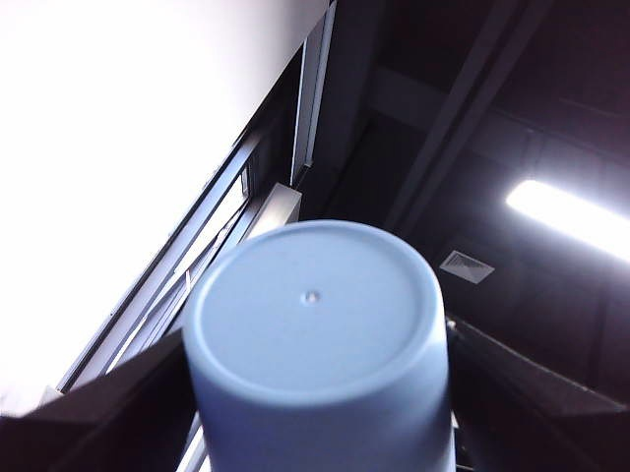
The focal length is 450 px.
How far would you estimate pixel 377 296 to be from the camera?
0.325 ft

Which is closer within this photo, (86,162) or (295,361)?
(295,361)

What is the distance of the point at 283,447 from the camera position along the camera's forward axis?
0.277 feet

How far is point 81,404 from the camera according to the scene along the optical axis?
81 millimetres

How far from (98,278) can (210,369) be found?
54.61 inches

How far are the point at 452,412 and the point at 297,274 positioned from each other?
0.055 metres

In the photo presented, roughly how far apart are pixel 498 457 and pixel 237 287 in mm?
68

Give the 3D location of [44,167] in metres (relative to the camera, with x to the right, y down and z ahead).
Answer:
(-0.591, -0.147, 0.956)

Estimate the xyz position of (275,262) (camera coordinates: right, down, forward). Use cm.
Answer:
(-1.2, 0.6, 11.0)

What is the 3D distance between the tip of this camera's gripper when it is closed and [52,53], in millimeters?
993

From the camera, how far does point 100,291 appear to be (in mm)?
1359

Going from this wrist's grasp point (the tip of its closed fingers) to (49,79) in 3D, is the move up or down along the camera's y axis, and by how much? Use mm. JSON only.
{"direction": "up", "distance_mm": 341}

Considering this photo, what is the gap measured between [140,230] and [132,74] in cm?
50.9

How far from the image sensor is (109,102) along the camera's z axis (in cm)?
105.9

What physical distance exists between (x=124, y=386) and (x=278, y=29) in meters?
1.881

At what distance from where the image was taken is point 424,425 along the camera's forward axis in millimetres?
92

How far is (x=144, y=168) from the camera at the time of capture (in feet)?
4.226

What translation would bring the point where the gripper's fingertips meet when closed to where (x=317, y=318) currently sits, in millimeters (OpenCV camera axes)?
(-2, -12, -28)

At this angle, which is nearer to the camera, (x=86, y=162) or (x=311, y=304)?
(x=311, y=304)

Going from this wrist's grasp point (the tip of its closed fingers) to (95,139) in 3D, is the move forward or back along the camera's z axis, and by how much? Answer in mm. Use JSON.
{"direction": "forward", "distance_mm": 941}

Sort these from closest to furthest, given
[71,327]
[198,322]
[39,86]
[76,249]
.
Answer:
[198,322] → [39,86] → [76,249] → [71,327]

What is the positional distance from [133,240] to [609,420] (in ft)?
4.859

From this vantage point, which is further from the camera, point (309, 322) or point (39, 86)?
point (39, 86)

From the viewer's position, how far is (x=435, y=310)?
0.095m

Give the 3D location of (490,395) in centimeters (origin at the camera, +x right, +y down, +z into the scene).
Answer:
(3.6, 3.4, 9.7)

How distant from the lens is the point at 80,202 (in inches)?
43.41

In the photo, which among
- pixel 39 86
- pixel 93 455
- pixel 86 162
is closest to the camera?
pixel 93 455
